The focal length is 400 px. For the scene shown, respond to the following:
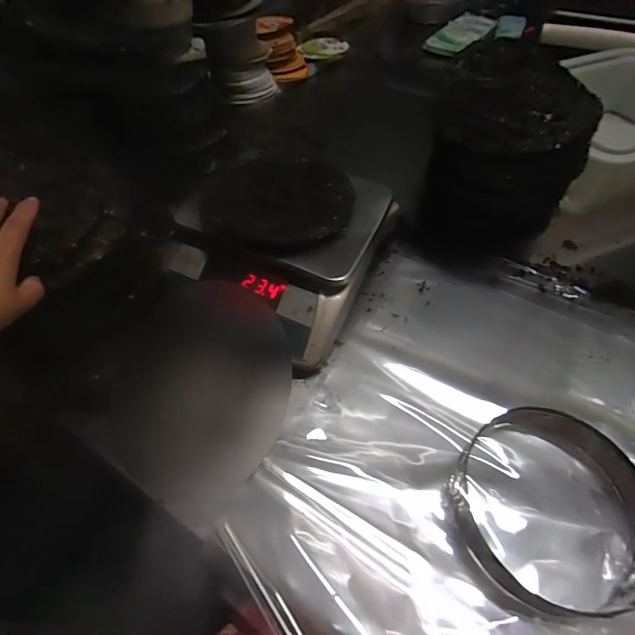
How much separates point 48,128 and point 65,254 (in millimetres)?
350

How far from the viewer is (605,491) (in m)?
0.45

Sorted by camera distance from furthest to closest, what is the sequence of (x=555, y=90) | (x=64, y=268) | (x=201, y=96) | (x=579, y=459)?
1. (x=201, y=96)
2. (x=555, y=90)
3. (x=579, y=459)
4. (x=64, y=268)

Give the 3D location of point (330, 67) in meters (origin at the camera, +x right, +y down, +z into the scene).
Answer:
(0.035, -0.681, 1.095)

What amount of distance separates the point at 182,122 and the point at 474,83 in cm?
48.0

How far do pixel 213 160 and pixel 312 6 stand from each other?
789 mm

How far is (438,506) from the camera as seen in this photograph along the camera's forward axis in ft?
1.50

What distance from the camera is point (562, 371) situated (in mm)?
552

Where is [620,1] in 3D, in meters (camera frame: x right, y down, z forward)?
(0.798, -0.831, 1.056)

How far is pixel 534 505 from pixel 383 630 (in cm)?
24.2

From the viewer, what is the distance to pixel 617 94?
2.913 ft

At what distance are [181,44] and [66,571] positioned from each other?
102.7 cm

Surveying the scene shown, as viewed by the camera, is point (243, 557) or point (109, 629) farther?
point (109, 629)

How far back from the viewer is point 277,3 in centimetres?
117.0

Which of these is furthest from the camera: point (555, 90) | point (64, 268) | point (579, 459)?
point (555, 90)

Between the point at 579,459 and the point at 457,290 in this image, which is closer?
the point at 579,459

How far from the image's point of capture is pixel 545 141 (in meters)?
0.49

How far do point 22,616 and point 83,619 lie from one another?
96 millimetres

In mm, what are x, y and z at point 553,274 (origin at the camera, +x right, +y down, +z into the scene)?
(382, -69, 648)

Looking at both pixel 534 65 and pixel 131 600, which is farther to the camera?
pixel 131 600

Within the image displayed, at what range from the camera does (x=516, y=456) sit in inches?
20.08

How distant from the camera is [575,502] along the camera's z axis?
18.59 inches

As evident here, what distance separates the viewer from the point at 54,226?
1.339 ft
